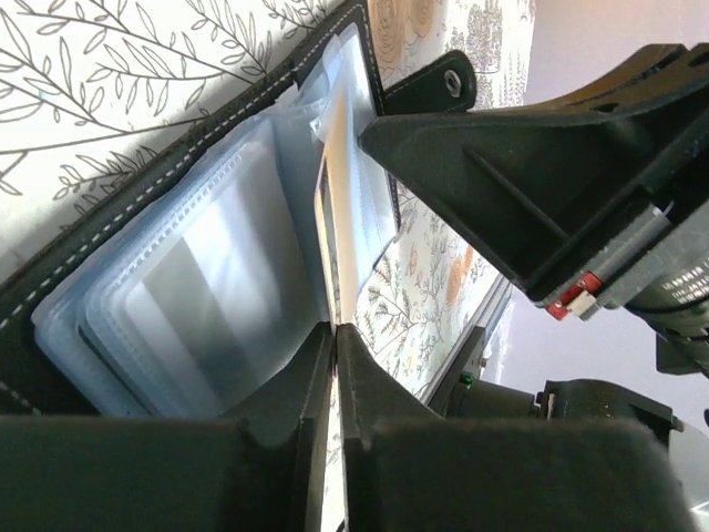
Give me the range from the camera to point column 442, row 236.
About 31.9 centimeters
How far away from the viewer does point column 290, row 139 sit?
About 12.5 centimeters
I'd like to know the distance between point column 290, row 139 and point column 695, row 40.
About 53.4 centimeters
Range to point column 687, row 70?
About 15.7 centimeters
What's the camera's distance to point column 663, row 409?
About 33.5 centimeters
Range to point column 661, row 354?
About 24.1 centimeters
